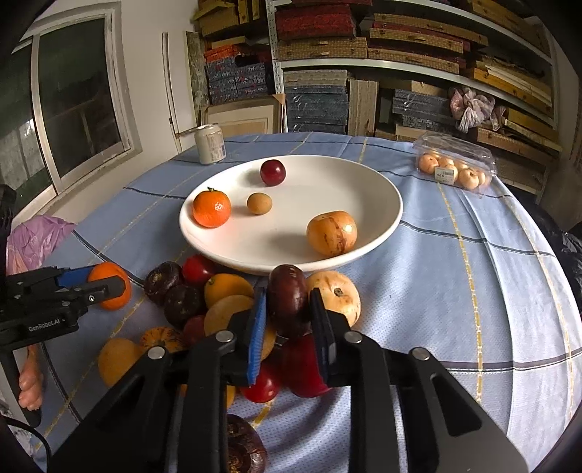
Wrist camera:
Identify the one closer to the camera: pixel [288, 403] or the small brown fruit at [259, 203]. Reply in plain English.
It looks like pixel [288, 403] is nearer.
What's the camera's distance to the red plum at [273, 172]? Measure in cm. Reply in plain English.
The depth is 31.2 centimetres.
Which is nearer in depth, the tangerine at [211, 207] or the dark purple oval fruit at [287, 300]? Reply in plain English.
It's the dark purple oval fruit.
how far away is pixel [403, 134] from the camera in this shot
Measure in cm. Reply in plain English.
Close to 105.1 centimetres.
How far is pixel [336, 207] from me, looking through this camera? Measure in cm. Reply in plain English.
27.2 centimetres, roughly.
How far into the scene is pixel [236, 427], counting from the camera? Measure in cm. Reply in plain English.
I'd say 8.7 centimetres.
How much more distant from the viewpoint is pixel [228, 209] than pixel [449, 282]? Measure in cm. Reply in plain English.
Roughly 7.3 centimetres farther from the camera.
Between pixel [236, 427] and the red plum at [273, 172], how far is it? Measure in cm. Reply in plain English.
Roughly 30.0 centimetres in a straight line.
